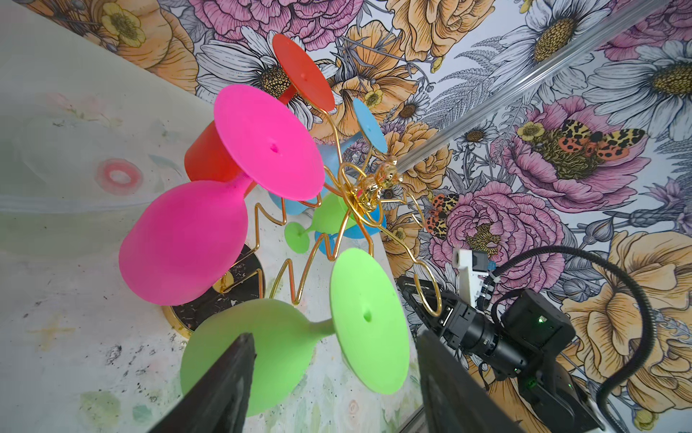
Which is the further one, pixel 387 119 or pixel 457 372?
pixel 387 119

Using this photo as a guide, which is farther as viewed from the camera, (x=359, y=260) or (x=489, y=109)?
(x=489, y=109)

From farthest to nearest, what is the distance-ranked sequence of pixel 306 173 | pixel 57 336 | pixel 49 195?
pixel 49 195 → pixel 57 336 → pixel 306 173

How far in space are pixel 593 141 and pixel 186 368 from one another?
96.4 centimetres

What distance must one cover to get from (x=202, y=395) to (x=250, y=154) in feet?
0.316

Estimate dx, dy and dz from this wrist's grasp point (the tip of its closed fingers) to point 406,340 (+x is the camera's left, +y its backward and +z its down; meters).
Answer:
(-0.046, -0.063, 0.029)

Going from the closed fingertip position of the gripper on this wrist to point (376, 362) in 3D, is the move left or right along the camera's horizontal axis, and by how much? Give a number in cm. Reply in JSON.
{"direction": "right", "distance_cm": 2.1}

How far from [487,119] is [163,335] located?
39.04 inches

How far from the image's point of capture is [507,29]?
2.012 feet

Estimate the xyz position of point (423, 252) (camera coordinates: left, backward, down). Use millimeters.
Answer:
(-312, -881, 147)

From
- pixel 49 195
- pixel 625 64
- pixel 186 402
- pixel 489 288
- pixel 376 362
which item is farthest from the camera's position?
pixel 625 64

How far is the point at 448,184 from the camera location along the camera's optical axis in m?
0.869

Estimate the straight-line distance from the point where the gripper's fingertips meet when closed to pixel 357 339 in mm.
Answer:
37

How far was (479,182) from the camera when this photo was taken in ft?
2.643

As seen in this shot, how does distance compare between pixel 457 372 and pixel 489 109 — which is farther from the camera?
pixel 489 109

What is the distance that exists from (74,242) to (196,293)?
21.0cm

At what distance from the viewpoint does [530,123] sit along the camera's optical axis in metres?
0.743

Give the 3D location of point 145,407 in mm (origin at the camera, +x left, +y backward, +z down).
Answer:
(215, -272, 209)

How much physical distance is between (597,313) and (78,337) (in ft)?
3.179

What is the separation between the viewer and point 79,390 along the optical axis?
24.4 cm

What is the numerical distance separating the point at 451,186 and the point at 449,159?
0.096 metres

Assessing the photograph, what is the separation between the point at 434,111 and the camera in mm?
796

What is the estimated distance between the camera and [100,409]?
0.816 ft

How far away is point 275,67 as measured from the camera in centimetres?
54.8

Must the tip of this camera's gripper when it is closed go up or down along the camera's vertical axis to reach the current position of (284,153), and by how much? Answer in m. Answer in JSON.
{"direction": "up", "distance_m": 0.083}

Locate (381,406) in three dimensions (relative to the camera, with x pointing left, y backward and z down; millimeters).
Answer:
(-99, -542, 412)

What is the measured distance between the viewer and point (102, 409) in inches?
9.84
